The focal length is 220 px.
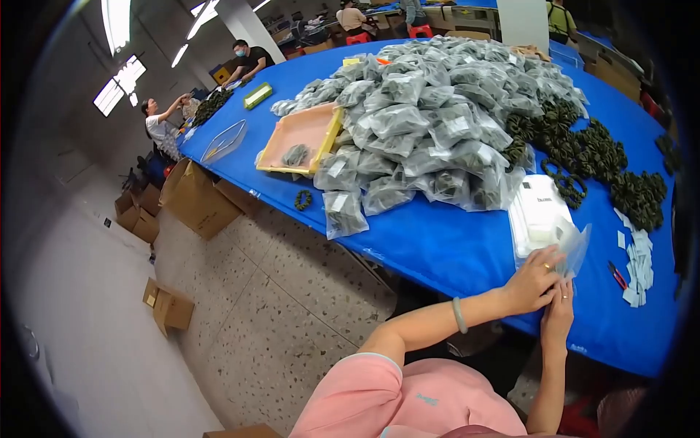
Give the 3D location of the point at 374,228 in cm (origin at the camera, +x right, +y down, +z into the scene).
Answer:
(6.3, 1.5, 53.6)

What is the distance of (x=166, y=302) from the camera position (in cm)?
144.7

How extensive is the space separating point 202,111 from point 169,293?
218.5 cm

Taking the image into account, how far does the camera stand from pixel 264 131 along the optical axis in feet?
3.902

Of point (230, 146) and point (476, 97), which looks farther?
point (230, 146)

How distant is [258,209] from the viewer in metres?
1.964

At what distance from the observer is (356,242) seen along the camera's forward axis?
1.776 feet

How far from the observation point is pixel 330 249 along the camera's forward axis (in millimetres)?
1453

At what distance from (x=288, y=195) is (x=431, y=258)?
0.499 metres

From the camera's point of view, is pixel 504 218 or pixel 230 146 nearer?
pixel 504 218

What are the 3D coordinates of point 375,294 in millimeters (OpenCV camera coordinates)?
(152, 401, 1193)

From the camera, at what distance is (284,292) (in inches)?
56.83

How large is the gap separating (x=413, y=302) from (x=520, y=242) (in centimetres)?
36.0

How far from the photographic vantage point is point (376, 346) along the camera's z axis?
29.9 centimetres

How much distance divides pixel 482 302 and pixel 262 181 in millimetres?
843

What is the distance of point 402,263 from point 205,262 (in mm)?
2260

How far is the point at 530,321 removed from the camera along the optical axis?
11.64 inches

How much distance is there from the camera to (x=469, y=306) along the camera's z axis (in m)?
0.322

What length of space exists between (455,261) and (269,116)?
1.366 metres

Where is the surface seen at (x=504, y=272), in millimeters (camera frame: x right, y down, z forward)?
(316, 103, 366)
